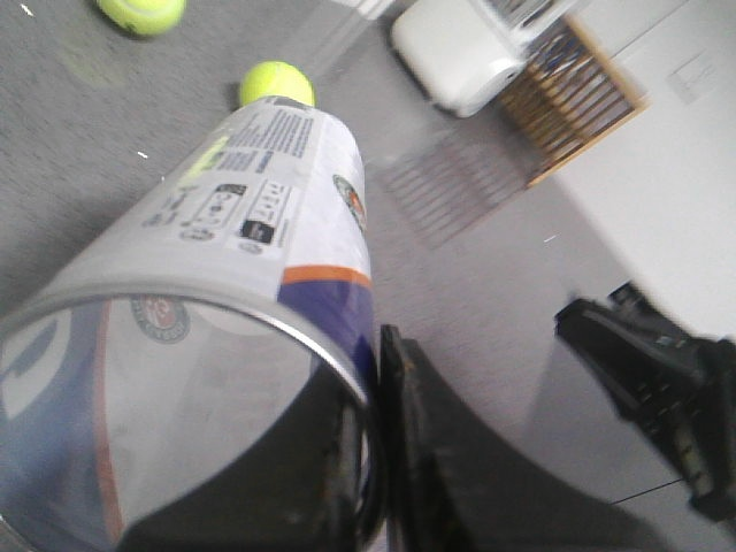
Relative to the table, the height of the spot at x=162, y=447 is 13.3 cm.
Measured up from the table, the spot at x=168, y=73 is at 0.0 cm.
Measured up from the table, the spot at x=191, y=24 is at 0.0 cm.
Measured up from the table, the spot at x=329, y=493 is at 21.4 cm.
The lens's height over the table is 26.5 cm.
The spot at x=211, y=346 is 13.7 cm above the table.
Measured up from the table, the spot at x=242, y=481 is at 20.5 cm.
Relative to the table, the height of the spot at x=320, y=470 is 21.0 cm.
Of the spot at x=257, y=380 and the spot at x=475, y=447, the spot at x=475, y=447 is higher.
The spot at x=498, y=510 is 22.9 cm above the table.
